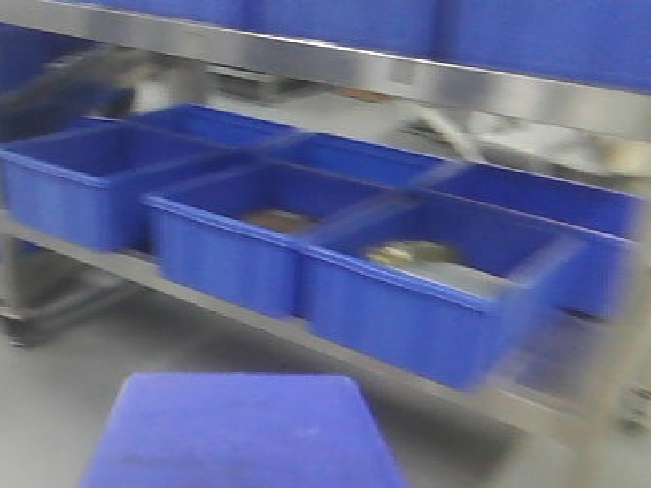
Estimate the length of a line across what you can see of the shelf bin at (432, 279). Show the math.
True size ~ 42.9 cm
Opposite edges: (317, 236), (543, 321)
Apparent size = sqrt((543 - 317)**2 + (321 - 236)**2) = 241 px
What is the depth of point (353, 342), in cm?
133.9
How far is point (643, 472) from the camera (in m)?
1.807
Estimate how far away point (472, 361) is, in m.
1.221
